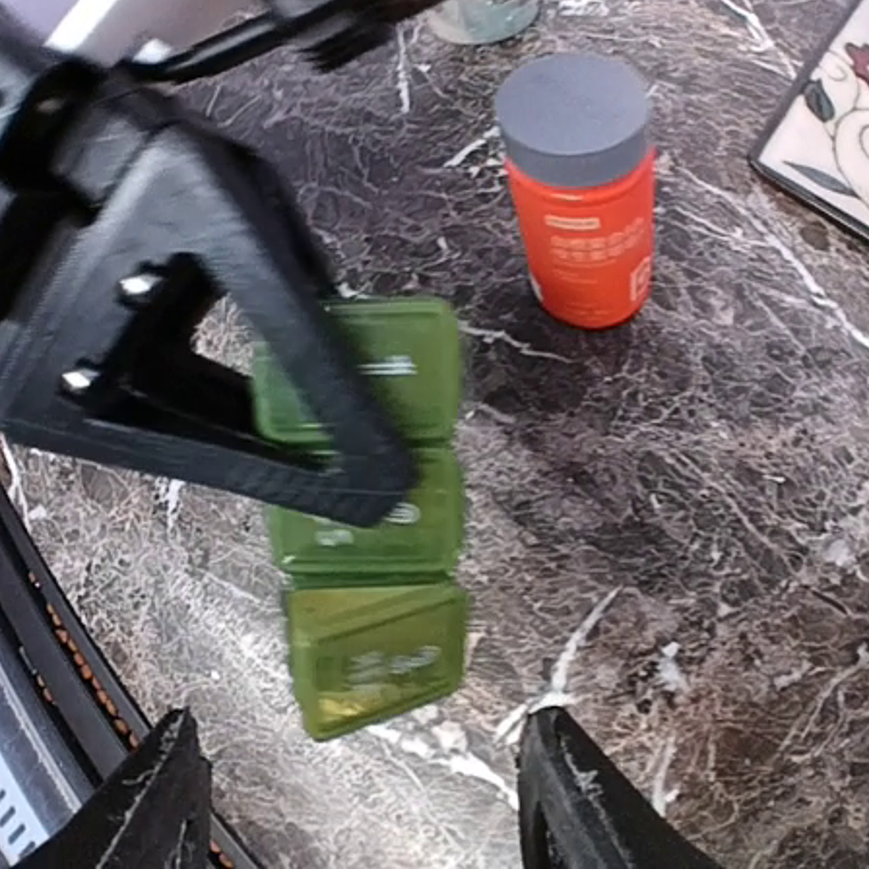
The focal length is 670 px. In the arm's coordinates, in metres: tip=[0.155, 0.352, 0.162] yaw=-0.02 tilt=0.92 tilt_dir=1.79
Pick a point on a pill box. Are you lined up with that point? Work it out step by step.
Pill box: pixel (377, 652)
Going straight down, the gripper lands at: (491, 711)
Offset right in the picture: about -0.010 m
Offset up in the picture: about 0.017 m
Picture right, in the arm's axes = (cos(yaw), sin(yaw)) = (cos(-0.02), sin(-0.02)) = (1.000, -0.020)
Picture up, in the arm's axes = (-sin(yaw), cos(yaw)) = (0.020, 1.000)
Move = offset right * picture right + offset up * picture up = -0.010 * (1.000, -0.020) + 0.017 * (0.020, 1.000) = (-0.010, 0.017) m
Goal = tip + move = (0.155, 0.352) + (-0.010, 0.017) = (0.145, 0.369) m
Distance to move = sqrt((-0.010)^2 + 0.017^2) = 0.01972 m
Lined up (within 0.02 m)? 0.01972 < 0.02, so yes
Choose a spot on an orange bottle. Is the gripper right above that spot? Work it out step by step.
Orange bottle: pixel (582, 210)
Going straight down, the gripper lands at: (491, 711)
Offset right in the picture: about 0.053 m
Offset up in the picture: about 0.150 m
Picture right, in the arm's axes = (cos(yaw), sin(yaw)) = (cos(-0.02), sin(-0.02)) = (1.000, -0.020)
Picture up, in the arm's axes = (-sin(yaw), cos(yaw)) = (0.020, 1.000)
Move = offset right * picture right + offset up * picture up = 0.053 * (1.000, -0.020) + 0.150 * (0.020, 1.000) = (0.056, 0.149) m
Goal = tip + move = (0.155, 0.352) + (0.056, 0.149) = (0.211, 0.501) m
Distance to move = sqrt(0.056^2 + 0.149^2) = 0.159 m
Lined up (within 0.02 m)? 0.159 >= 0.02, so no
